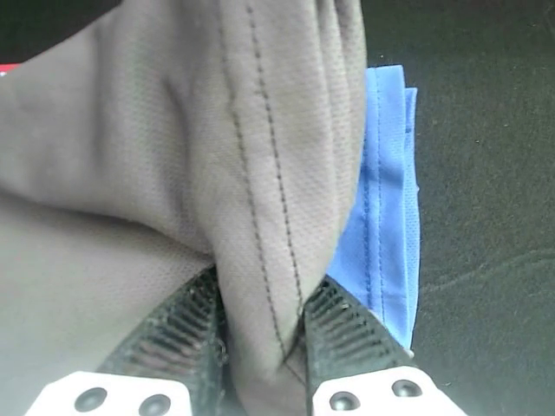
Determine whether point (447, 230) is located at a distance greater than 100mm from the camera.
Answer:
Yes
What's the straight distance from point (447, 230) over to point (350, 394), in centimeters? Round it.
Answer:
approx 18cm
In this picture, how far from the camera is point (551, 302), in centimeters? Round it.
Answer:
It's 24cm away.
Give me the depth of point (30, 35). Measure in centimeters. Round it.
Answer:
It's 19cm away.
